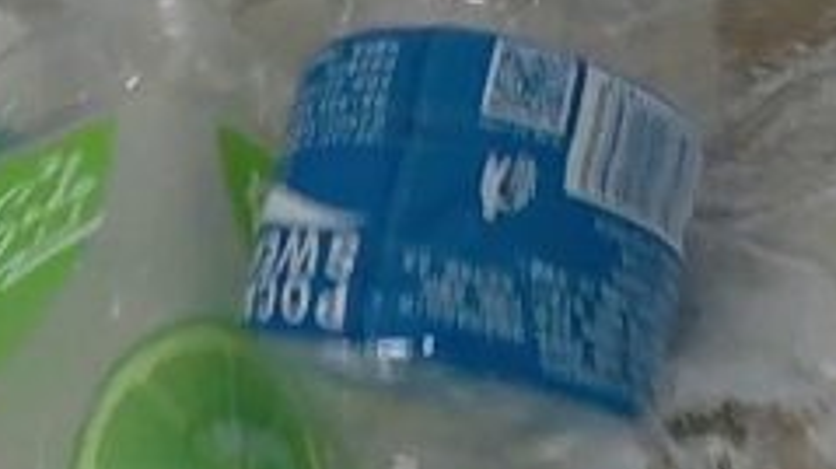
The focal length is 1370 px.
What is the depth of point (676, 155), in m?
0.197
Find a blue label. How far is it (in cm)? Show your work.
Location: (480, 201)
Edge pixels: (281, 162), (680, 253)
Size in the image = √((680 − 281)² + (253 − 162)²) = 409 px
Real size ≈ 5.9 cm
Depth = focal length × real size ÷ size in the image = 1370 × 5.9 ÷ 409 = 19.8 cm
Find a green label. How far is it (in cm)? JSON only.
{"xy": [29, 208], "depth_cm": 22.5}
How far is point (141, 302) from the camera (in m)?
0.210
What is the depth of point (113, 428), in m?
0.203
